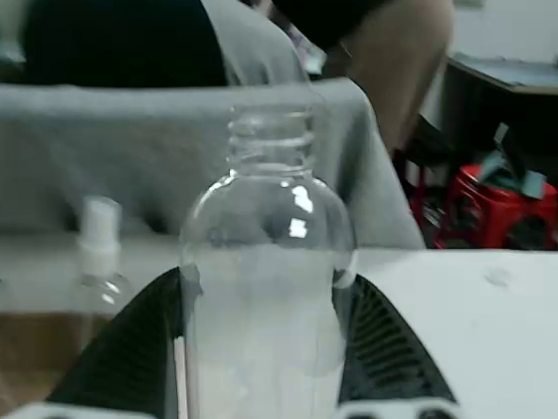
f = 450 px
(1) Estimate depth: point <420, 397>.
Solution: 80 mm
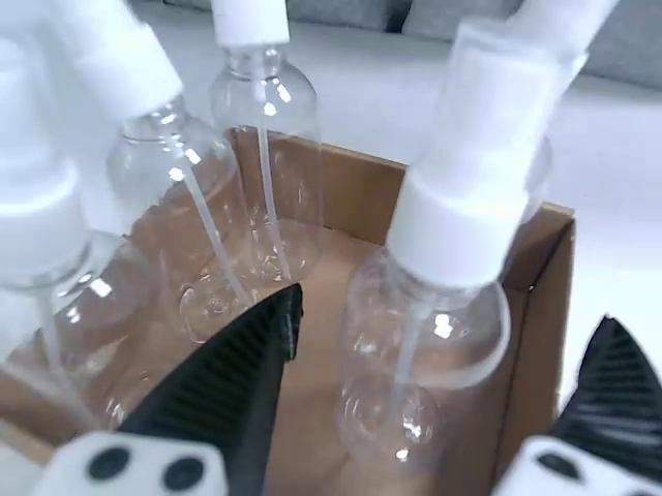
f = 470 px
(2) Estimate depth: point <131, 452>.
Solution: 73 mm
